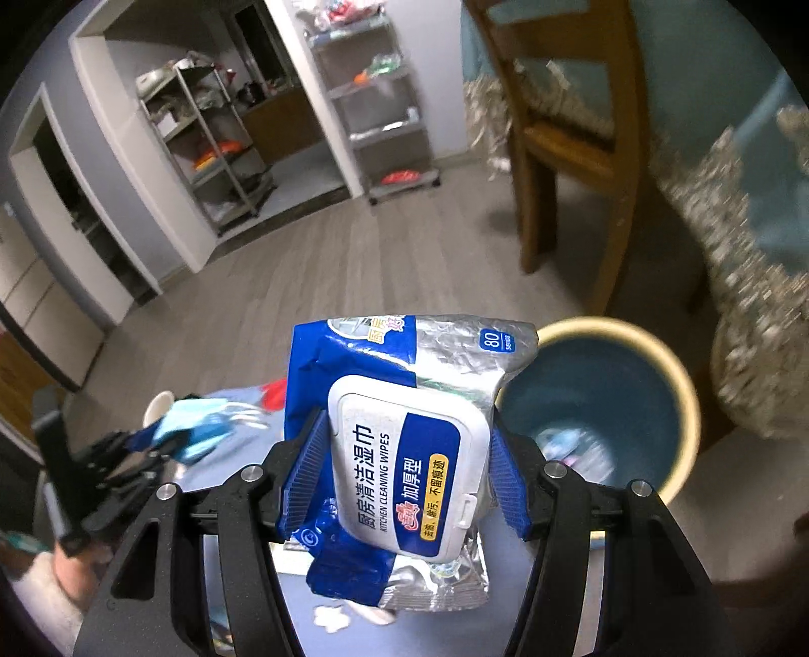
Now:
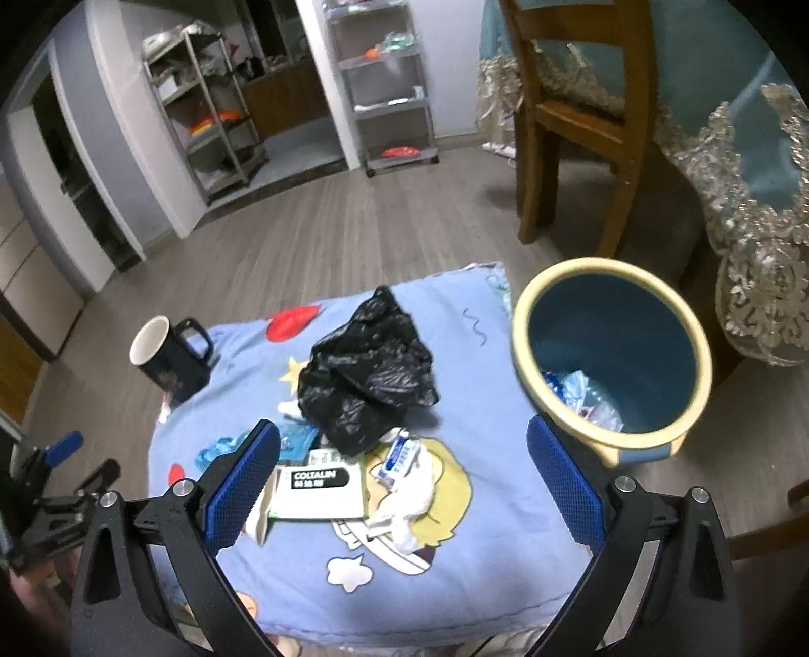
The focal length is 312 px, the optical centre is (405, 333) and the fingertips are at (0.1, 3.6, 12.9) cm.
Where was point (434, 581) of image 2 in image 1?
[401, 630]
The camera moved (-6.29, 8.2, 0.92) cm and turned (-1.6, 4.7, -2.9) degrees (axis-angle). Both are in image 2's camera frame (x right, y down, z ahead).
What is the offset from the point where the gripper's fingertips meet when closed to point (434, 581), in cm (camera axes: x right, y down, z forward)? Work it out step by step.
Same point in image 1: (401, 630)
Lens distortion: too large to triangulate
Depth ≈ 20.3 cm
Right of the camera ≈ 2.5 cm
Down from the camera ≈ 21.1 cm
From the fingertips = (right, down, depth) − fingertips = (2.5, 21.1, 20.3) − (0.1, 3.6, 12.9) = (2.4, 17.5, 7.4) cm
Would the fingertips close on that exact spot? no
